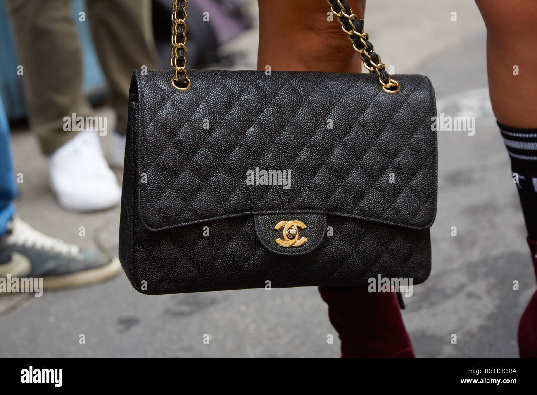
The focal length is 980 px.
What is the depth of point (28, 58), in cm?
185.7
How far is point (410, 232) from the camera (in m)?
1.045
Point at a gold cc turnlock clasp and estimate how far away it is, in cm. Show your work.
Location: (291, 233)
Edges: (279, 222), (302, 245)
Size in pixels = √((302 - 279)² + (245 - 222)²) = 33 px
Actual size ≈ 3.4 cm
Distance = focal length · actual size / size in pixels = 980 · 3.4 / 33 = 101.0 cm
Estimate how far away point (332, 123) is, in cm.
101.4
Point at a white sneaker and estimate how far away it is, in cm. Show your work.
Location: (82, 174)
Edges: (70, 140), (96, 209)
Size in pixels = √((96 - 70)² + (209 - 140)²) = 74 px
Actual size ≈ 14.0 cm
Distance = focal length · actual size / size in pixels = 980 · 14.0 / 74 = 185.4 cm
